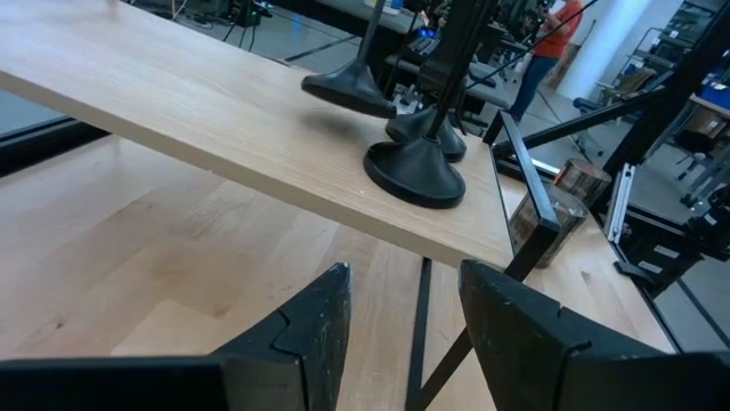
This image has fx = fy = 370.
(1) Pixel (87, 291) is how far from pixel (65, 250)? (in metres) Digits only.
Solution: 0.048
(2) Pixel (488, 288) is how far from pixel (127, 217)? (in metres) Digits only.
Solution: 0.350
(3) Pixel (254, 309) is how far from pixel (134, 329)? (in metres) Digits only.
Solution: 0.083
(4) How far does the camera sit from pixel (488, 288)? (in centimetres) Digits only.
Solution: 8.4
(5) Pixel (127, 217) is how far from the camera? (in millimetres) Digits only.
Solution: 333
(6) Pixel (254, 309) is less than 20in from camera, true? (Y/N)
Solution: Y
